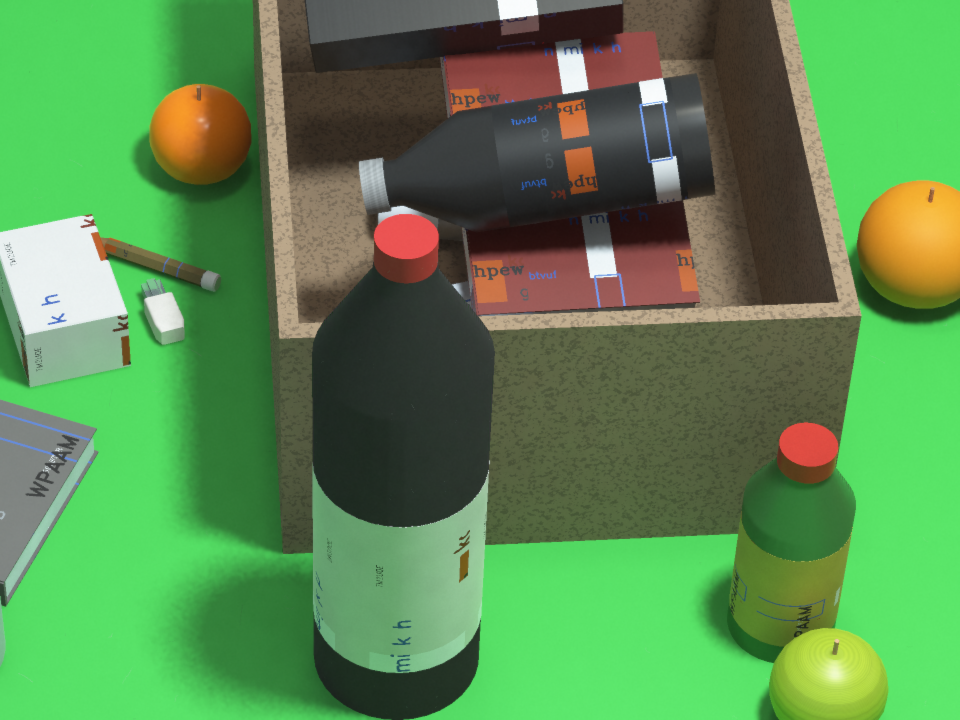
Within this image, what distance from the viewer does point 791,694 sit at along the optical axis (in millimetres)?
1694

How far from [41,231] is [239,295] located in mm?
122

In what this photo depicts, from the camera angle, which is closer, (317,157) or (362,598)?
(362,598)

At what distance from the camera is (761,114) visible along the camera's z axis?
192.0 cm

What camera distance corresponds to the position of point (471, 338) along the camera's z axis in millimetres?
1569

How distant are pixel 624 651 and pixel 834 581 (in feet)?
0.40

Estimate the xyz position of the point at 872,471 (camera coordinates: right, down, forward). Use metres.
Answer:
(0.221, 0.063, 1.858)

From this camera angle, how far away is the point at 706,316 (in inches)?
66.91

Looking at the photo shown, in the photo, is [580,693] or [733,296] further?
[733,296]

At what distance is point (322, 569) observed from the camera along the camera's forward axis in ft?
5.49

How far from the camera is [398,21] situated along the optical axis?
186.6cm

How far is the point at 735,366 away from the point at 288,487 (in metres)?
0.25

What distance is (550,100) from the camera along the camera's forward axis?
1.80 m

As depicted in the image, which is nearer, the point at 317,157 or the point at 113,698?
the point at 113,698

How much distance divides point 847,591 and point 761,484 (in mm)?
130

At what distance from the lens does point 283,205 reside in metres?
1.75

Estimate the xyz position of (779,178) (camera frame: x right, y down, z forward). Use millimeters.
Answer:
(169, -103, 1869)

